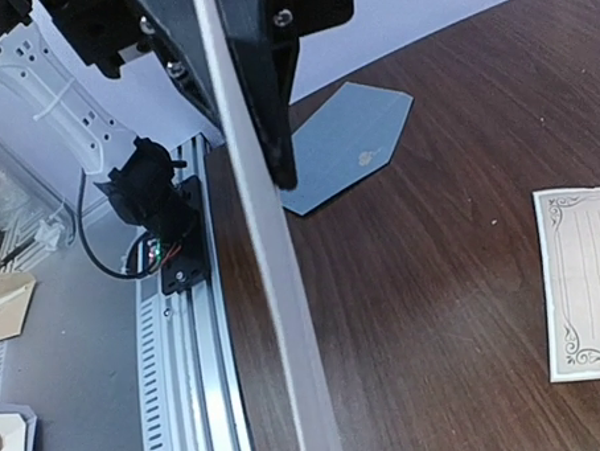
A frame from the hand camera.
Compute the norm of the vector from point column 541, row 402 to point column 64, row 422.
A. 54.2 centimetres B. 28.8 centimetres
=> A. 54.2 centimetres
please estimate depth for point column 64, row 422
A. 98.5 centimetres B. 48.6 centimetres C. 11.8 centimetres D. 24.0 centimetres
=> B. 48.6 centimetres
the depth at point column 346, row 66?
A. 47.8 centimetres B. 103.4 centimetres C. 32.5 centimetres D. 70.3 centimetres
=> D. 70.3 centimetres
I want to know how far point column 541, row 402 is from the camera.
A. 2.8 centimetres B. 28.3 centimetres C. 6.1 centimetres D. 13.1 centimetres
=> B. 28.3 centimetres
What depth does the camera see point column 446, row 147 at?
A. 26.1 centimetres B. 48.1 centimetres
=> B. 48.1 centimetres
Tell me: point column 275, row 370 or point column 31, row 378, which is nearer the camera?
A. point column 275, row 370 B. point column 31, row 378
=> A. point column 275, row 370
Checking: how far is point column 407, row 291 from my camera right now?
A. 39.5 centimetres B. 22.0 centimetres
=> A. 39.5 centimetres
